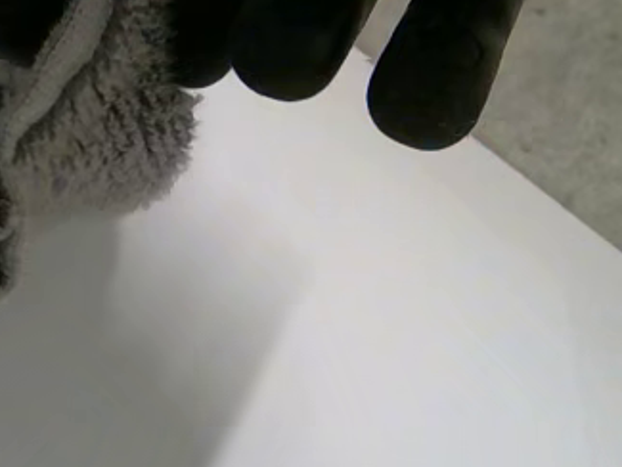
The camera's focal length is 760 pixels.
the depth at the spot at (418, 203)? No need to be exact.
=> approx. 43 cm
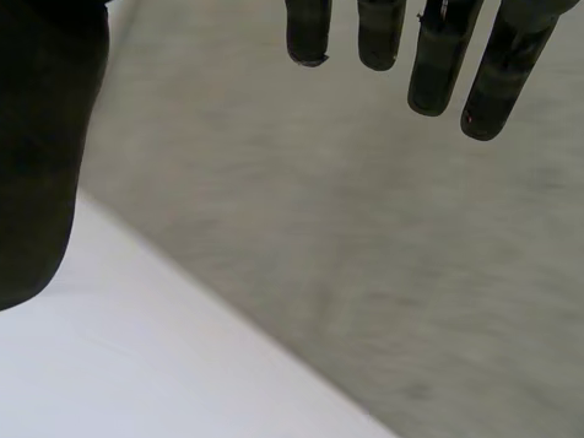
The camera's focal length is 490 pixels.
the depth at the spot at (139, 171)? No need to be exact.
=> approx. 88 cm
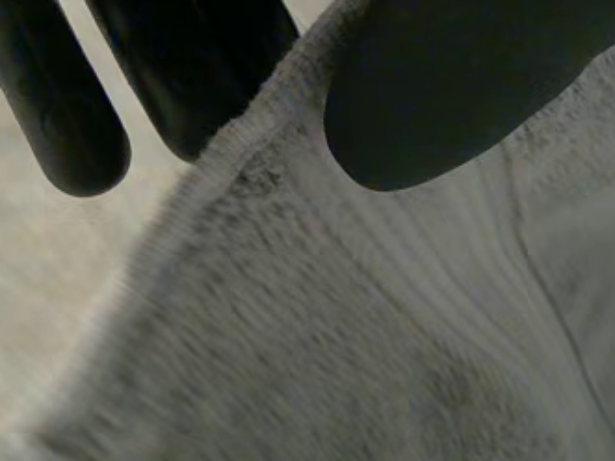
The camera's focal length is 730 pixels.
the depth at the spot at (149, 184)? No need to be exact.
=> approx. 69 cm
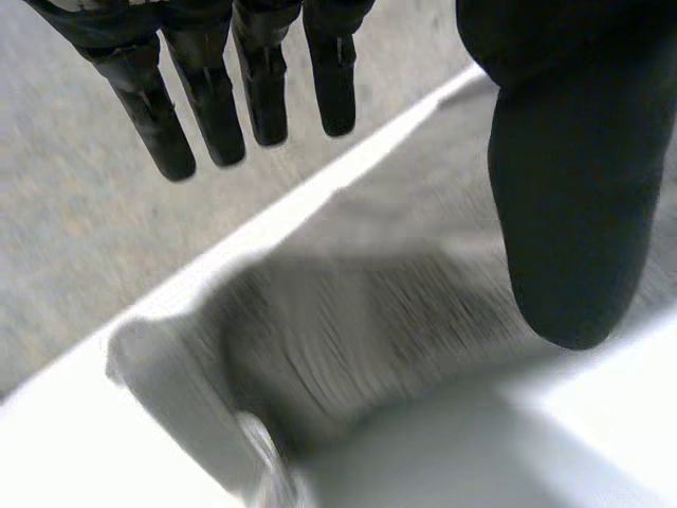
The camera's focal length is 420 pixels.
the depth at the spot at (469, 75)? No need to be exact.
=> approx. 77 cm
